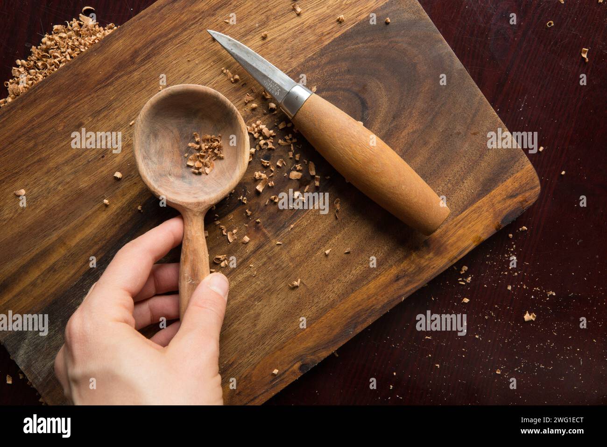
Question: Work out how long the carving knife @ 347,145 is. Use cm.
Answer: 18.7 cm

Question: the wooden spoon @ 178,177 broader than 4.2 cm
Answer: yes

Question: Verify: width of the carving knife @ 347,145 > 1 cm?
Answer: yes

